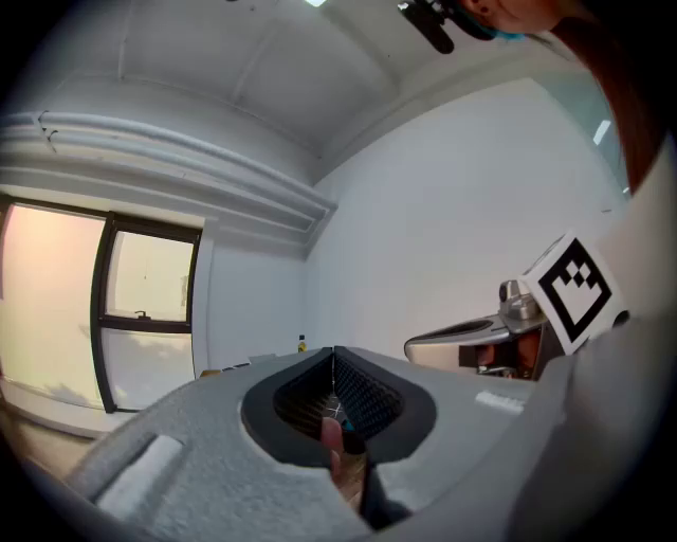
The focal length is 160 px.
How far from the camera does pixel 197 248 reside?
3.903 feet

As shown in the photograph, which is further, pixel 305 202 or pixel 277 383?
pixel 305 202

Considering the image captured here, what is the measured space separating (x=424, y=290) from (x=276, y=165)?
1.894 meters

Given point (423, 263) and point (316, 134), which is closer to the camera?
point (423, 263)

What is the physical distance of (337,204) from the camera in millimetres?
1491

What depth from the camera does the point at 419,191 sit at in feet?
3.049

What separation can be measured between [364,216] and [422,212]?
468 mm

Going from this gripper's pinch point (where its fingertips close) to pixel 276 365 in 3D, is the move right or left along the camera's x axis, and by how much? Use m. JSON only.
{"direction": "left", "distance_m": 0.042}

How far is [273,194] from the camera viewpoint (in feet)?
4.021

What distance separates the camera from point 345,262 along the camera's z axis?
52.15 inches

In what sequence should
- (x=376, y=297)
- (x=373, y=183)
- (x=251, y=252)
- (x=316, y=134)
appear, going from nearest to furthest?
(x=376, y=297), (x=373, y=183), (x=251, y=252), (x=316, y=134)

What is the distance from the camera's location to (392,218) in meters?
1.052

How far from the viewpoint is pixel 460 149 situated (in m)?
0.728

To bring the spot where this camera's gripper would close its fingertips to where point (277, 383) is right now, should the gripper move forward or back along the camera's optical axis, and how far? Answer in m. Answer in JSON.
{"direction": "back", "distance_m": 0.050}

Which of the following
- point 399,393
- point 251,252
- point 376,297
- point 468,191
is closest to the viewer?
point 399,393

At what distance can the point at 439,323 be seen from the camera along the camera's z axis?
76.3cm

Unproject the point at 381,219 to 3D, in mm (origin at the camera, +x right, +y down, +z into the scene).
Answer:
(316, -364, 1121)

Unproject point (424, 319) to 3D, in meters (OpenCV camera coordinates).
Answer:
(0.494, 0.286, 0.826)

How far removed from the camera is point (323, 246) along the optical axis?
5.138 ft

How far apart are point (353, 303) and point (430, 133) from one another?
142.5cm

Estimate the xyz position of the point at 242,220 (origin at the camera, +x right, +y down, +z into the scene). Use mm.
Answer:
(-889, -453, 1327)

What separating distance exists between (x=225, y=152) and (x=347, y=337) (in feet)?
5.162

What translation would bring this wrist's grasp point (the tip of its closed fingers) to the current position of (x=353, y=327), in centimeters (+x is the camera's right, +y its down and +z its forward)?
(11.1, 39.4, 106.4)

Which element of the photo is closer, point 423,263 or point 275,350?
point 423,263

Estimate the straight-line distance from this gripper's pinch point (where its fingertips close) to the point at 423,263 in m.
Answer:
0.915

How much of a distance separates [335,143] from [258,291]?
198.2cm

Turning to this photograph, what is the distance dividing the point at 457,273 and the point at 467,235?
0.214 metres
